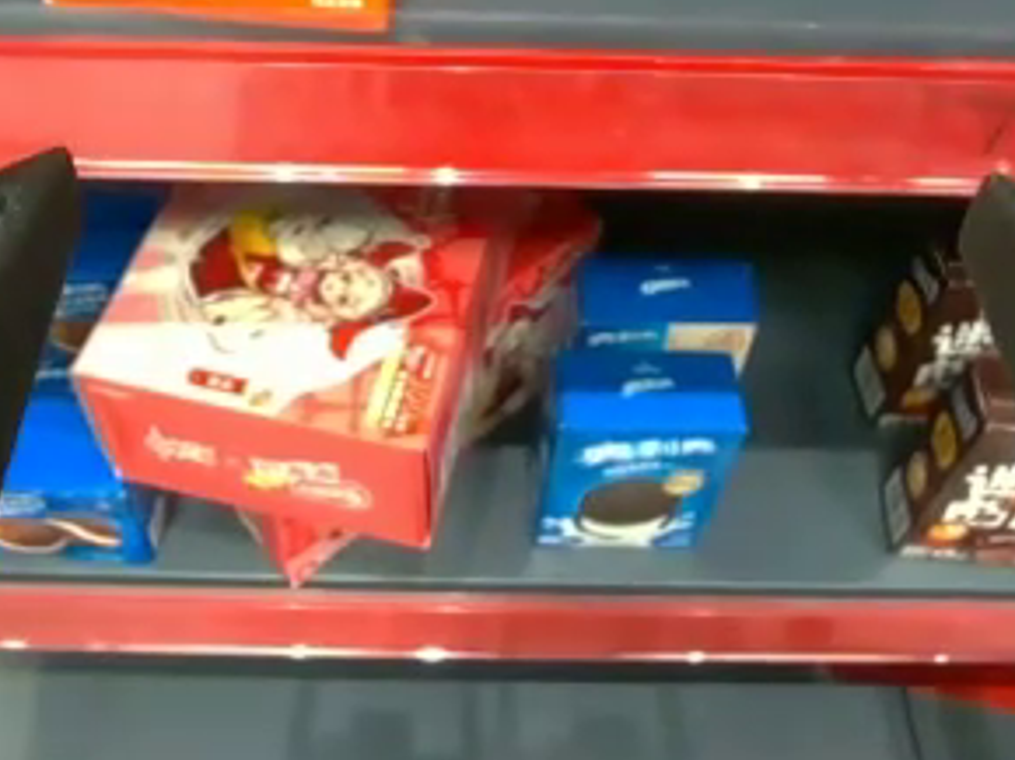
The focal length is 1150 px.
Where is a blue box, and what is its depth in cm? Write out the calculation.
Location: (652, 422)
Endpoints: (551, 446), (737, 455)
Apparent span = √((737 - 551)² + (455 - 446)²) = 186 px
True span ≈ 9.7 cm
Distance = focal length · true span / apparent span = 1150 · 9.7 / 186 = 60.0 cm
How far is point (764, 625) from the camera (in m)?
0.681
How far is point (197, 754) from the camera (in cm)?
98.3
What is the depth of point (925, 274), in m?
0.649
